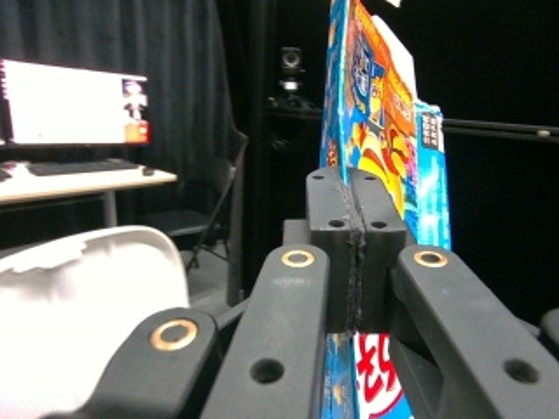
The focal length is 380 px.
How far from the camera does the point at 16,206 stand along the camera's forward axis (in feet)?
6.38

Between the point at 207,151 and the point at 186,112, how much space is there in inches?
10.37

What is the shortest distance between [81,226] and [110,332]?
2.22 meters

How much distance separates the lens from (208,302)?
6.891 ft

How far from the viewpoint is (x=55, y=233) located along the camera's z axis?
2.09 metres

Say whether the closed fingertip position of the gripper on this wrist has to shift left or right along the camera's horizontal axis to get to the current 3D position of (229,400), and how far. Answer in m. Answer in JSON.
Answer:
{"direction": "left", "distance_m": 0.021}

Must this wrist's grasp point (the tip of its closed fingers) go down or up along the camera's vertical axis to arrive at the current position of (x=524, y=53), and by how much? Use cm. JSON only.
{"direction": "up", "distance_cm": 37.6}

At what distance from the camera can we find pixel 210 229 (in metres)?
2.07

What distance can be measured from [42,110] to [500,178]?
1.80 m

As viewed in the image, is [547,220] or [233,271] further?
[233,271]

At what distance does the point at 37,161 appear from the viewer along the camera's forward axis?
179.7cm

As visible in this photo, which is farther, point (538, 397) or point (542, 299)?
point (542, 299)

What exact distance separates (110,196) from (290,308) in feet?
7.25

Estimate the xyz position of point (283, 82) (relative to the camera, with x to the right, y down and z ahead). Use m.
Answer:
(0.019, -0.488, 1.464)

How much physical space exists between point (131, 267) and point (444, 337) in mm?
187

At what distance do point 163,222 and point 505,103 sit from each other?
1733mm

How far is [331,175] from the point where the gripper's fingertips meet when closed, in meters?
0.02

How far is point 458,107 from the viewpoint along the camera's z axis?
985mm

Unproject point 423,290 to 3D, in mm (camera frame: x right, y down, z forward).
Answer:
(26, 15, 67)

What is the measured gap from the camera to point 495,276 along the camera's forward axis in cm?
97.5

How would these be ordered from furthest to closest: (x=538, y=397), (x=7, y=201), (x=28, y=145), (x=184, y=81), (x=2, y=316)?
(x=184, y=81) → (x=28, y=145) → (x=7, y=201) → (x=2, y=316) → (x=538, y=397)

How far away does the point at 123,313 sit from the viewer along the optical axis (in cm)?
21.1

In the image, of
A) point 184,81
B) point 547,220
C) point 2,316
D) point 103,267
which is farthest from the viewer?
point 184,81

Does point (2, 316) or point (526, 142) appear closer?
point (2, 316)

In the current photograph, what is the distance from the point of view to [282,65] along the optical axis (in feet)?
4.78

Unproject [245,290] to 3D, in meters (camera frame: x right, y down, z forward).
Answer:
(-0.155, 0.379, 1.791)

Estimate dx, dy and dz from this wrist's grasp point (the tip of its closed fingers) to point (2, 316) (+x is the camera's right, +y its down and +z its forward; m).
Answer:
(-0.121, 0.046, 0.048)
